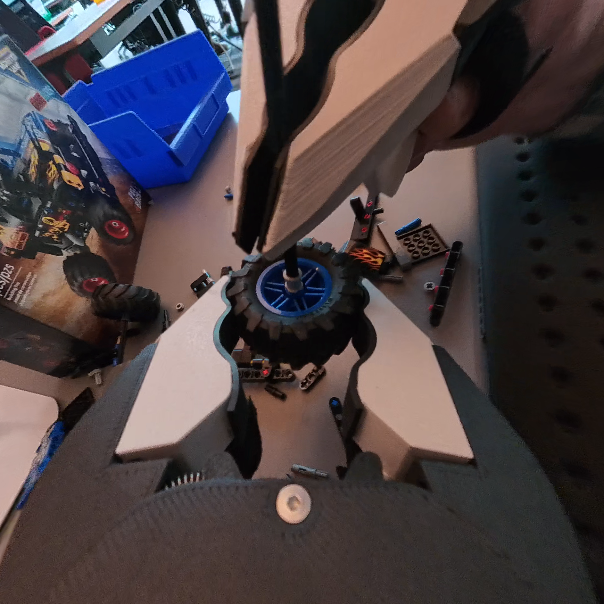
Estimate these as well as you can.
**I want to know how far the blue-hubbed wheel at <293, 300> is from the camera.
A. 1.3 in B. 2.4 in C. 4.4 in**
C

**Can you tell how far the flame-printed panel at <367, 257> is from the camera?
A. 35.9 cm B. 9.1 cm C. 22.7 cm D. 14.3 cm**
C

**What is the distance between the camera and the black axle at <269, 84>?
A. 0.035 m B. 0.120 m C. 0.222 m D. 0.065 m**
D

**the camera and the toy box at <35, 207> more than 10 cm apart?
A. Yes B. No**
A

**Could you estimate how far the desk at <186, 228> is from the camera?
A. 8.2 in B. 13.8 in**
B

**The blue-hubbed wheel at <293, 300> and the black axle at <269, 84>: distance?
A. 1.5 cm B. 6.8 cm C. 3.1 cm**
B

